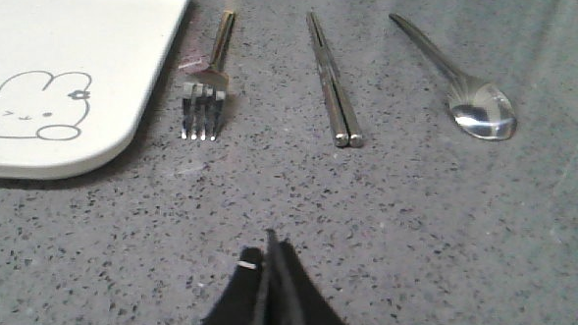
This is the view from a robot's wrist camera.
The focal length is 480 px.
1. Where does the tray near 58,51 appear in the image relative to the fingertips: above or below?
above
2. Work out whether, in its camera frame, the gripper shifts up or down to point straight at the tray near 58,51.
up
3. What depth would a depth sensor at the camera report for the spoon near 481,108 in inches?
10.6
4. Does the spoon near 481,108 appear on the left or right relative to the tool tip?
right
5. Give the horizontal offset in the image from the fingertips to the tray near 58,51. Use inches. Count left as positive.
+5.3
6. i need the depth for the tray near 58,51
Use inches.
12.2
